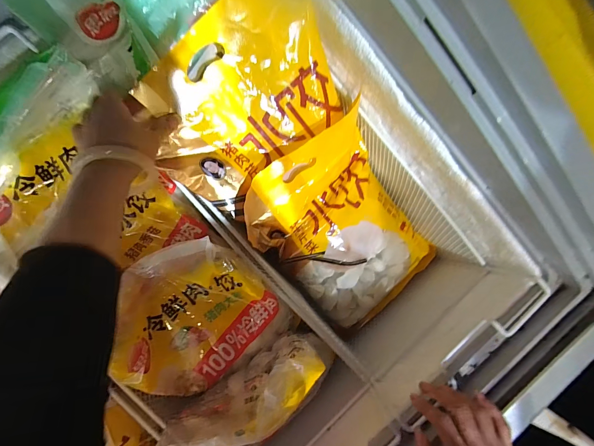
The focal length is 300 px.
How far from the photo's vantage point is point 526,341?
1.280 ft

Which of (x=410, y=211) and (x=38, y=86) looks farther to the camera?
(x=410, y=211)

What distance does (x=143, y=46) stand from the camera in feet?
1.188

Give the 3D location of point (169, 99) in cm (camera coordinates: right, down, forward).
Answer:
(-15.7, -15.2, 38.0)

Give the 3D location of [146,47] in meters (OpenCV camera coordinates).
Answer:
(-0.178, -0.207, 0.365)

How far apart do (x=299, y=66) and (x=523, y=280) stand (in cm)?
42.6

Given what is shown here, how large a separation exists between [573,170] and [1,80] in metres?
0.628

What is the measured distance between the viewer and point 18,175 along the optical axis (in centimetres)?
37.8

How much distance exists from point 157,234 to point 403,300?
45.1 cm

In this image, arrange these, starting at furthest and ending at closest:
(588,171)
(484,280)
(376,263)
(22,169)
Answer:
(376,263), (484,280), (22,169), (588,171)

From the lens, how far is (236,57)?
1.285 feet

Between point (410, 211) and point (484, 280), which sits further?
point (410, 211)

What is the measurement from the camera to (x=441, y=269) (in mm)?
575

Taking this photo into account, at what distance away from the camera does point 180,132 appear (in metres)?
0.399

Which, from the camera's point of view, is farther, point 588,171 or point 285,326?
point 285,326

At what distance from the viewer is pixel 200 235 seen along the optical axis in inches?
17.99

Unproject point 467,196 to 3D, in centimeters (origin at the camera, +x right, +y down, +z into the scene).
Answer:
(23.3, -3.6, 42.0)

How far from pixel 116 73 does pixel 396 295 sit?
0.572 meters

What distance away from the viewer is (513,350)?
15.34 inches

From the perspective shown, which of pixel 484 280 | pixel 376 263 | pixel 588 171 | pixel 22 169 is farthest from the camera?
pixel 376 263

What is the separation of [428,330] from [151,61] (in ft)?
1.785

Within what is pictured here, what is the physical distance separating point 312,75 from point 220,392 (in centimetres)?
47.0

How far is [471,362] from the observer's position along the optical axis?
39.5cm
